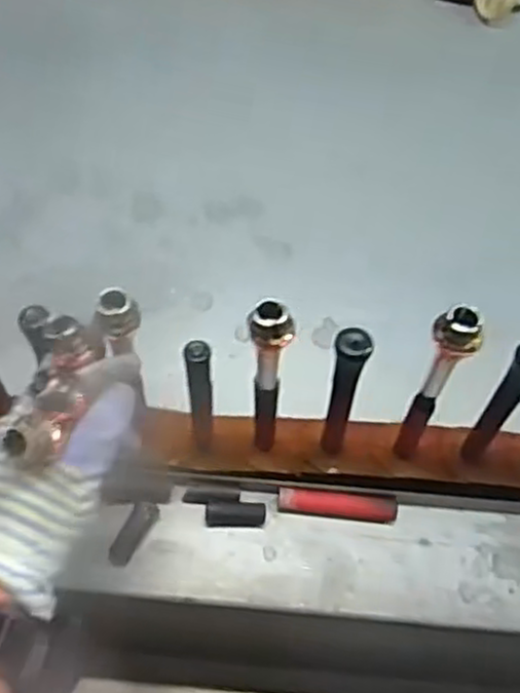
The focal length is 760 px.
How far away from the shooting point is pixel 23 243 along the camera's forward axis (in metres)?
0.718

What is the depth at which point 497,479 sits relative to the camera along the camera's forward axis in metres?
0.592

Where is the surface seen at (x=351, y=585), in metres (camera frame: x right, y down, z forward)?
(0.067, 0.178, 0.556)

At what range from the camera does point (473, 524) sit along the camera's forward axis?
588 millimetres

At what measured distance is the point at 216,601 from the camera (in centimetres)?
54.9

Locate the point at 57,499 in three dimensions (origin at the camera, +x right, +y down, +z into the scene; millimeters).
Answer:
(-109, 83, 399)

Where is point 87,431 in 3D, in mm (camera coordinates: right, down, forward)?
(-94, 47, 411)

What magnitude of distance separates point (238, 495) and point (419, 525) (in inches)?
5.58

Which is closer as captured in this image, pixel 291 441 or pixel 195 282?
pixel 291 441

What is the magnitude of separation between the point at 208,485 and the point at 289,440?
7.3cm

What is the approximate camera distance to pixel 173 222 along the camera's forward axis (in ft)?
2.414

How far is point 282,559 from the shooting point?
22.31 inches

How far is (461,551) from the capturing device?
57.8cm

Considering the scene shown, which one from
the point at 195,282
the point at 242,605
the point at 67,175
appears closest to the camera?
the point at 242,605

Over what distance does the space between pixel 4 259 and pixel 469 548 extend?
477mm

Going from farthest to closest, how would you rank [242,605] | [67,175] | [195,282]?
[67,175], [195,282], [242,605]

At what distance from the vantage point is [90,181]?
778 millimetres

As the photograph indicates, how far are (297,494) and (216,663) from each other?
0.268 m

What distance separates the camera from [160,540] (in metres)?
0.573

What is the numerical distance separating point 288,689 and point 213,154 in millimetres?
570

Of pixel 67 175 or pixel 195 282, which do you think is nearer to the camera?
pixel 195 282

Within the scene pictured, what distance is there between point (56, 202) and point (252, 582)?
0.420m
